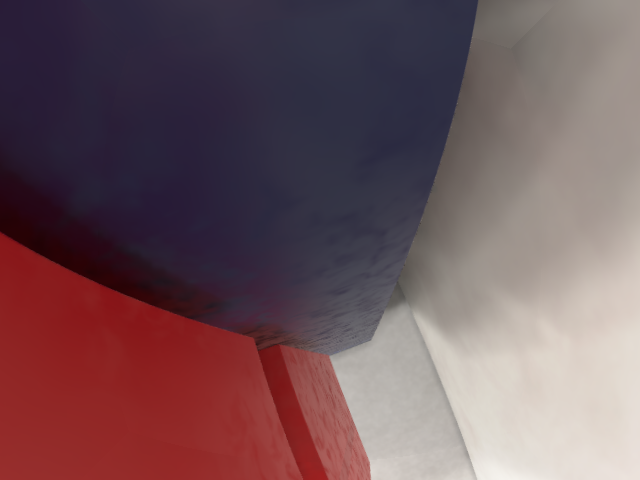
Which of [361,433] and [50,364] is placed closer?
[50,364]

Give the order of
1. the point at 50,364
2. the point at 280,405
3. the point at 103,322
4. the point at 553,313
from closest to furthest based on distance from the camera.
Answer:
the point at 50,364
the point at 103,322
the point at 280,405
the point at 553,313

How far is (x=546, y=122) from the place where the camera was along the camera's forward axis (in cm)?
31.6

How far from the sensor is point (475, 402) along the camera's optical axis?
3.200ft

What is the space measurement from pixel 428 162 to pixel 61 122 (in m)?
0.202

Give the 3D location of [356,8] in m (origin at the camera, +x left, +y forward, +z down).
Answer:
(-0.013, 0.075, -0.081)

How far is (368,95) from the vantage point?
114 mm

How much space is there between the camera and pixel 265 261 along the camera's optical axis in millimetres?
222

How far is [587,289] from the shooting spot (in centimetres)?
32.4

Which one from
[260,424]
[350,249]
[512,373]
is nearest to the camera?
[260,424]

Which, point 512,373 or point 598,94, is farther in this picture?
point 512,373

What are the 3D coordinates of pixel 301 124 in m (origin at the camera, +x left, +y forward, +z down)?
(0.008, 0.118, -0.051)

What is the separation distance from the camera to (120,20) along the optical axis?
51mm

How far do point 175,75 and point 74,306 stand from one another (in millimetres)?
91

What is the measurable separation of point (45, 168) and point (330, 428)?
0.510 m

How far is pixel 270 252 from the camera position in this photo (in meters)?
0.212

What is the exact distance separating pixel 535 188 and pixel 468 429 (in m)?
1.398

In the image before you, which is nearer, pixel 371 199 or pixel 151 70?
pixel 151 70

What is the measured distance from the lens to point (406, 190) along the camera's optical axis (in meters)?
0.200

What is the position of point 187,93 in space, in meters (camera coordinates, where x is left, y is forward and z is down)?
(0.048, 0.085, -0.053)

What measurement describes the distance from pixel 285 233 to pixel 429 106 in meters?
0.124

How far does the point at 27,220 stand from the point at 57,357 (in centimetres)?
8.7

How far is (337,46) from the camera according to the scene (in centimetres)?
8.8
